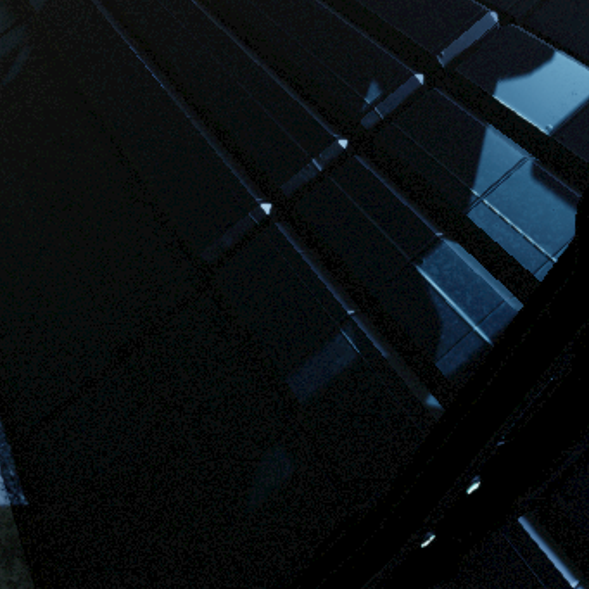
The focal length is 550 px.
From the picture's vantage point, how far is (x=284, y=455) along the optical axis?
433 cm

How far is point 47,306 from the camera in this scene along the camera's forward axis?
5.99m

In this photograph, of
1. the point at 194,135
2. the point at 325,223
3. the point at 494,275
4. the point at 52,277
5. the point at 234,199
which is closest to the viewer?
the point at 494,275

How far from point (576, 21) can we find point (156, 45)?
4675mm

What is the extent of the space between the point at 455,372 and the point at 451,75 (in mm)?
2760

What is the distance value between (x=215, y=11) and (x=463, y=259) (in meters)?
4.82

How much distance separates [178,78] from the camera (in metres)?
6.29

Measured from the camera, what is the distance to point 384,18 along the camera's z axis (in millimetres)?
5279

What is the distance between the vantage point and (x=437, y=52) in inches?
190

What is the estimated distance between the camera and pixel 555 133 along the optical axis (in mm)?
4033

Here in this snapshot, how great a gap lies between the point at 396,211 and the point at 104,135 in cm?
393

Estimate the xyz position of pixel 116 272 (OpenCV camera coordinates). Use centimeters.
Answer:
(-167, -25, 578)

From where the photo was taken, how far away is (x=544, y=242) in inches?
149

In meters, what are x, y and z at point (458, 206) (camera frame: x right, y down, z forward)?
(1.31, -0.70, 4.18)

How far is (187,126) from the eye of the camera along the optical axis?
5849 millimetres

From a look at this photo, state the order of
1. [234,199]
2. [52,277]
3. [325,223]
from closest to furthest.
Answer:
[325,223]
[234,199]
[52,277]

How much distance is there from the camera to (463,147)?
435 centimetres

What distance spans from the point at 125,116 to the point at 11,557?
13.8 feet

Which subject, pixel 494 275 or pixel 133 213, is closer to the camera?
pixel 494 275

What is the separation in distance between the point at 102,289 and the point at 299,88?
2.79 m

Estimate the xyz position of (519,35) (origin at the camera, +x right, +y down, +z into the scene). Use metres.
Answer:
(2.02, -2.34, 4.51)

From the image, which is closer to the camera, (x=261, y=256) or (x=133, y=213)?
(x=261, y=256)

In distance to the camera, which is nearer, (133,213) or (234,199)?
(234,199)
